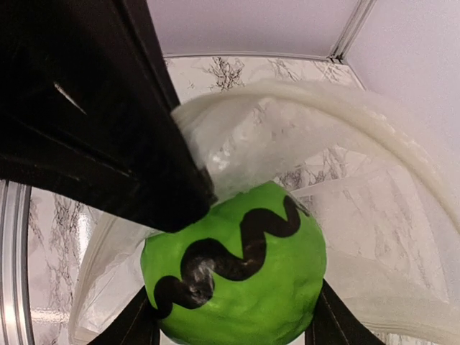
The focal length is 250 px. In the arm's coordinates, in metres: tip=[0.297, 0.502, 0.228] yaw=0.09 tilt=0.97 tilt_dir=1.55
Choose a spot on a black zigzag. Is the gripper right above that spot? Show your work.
Black zigzag: pixel (231, 268)
Where the gripper would land: (226, 295)
Gap right in the image ≈ -0.004 m
Gap up in the image ≈ 0.008 m
Image right, in the arm's axes = (cos(yaw), sin(yaw)) = (cos(0.09), sin(0.09)) = (0.996, 0.090)
Image up, in the arm's axes = (-sin(yaw), cos(yaw)) = (-0.090, 0.996)
Move = gap right · image right + gap up · image up = -0.004 · (0.996, 0.090) + 0.008 · (-0.090, 0.996) = (-0.005, 0.008) m
New position = tip + move = (0.297, 0.502) + (-0.005, 0.008) = (0.292, 0.510) m
Distance to move = √((-0.005)² + 0.008²) = 0.009 m
Lined up (within 0.02 m)? 0.009 < 0.02, so yes
